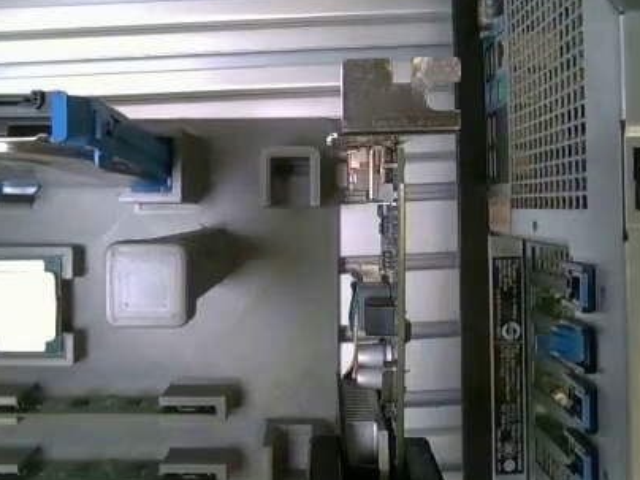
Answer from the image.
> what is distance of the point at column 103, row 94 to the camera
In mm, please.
354
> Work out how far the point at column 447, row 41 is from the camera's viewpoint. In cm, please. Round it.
35
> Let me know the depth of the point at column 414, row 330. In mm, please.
361
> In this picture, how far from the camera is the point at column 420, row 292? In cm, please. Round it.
36
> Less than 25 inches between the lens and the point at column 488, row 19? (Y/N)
Y
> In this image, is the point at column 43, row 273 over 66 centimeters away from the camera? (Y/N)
N
